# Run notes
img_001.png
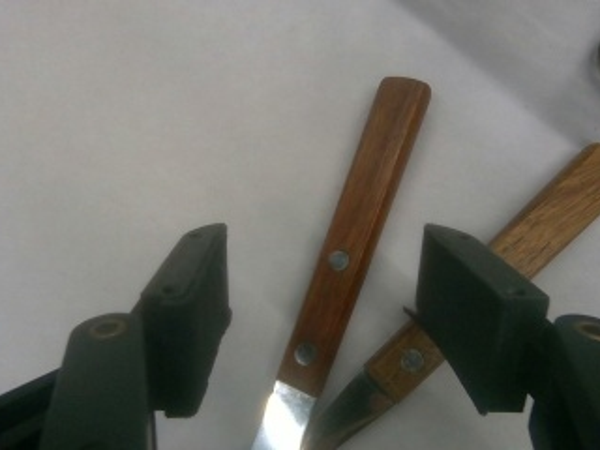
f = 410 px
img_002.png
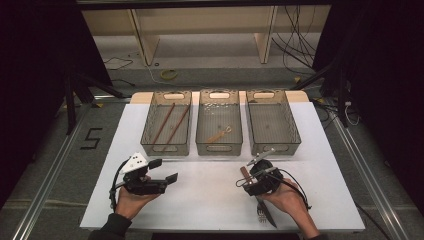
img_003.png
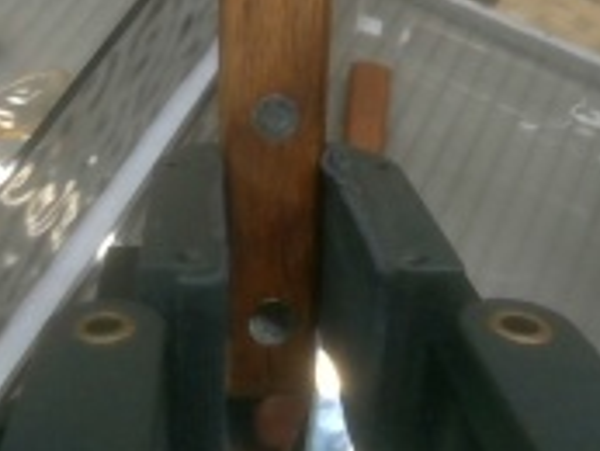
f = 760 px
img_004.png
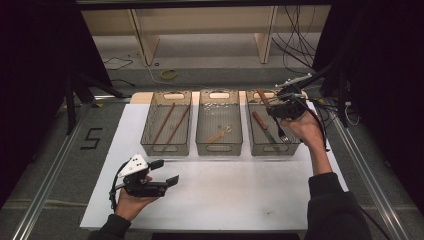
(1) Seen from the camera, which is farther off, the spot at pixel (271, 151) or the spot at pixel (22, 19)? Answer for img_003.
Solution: The spot at pixel (22, 19)
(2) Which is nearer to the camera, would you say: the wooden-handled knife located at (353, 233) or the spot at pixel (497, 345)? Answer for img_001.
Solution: The spot at pixel (497, 345)
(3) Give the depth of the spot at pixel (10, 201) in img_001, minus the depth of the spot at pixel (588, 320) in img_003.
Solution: -0.156 metres
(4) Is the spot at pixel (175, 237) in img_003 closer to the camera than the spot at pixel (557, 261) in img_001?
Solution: Yep
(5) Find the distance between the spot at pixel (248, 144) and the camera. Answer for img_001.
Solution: Around 0.136 metres
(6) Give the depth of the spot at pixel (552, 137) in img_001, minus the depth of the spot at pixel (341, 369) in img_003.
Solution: 0.049 metres
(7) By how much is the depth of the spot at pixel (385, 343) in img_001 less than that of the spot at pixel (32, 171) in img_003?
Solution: 0.095 metres
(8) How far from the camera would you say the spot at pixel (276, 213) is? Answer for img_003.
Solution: Around 0.088 metres
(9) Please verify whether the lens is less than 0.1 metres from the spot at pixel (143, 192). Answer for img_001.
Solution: Nope
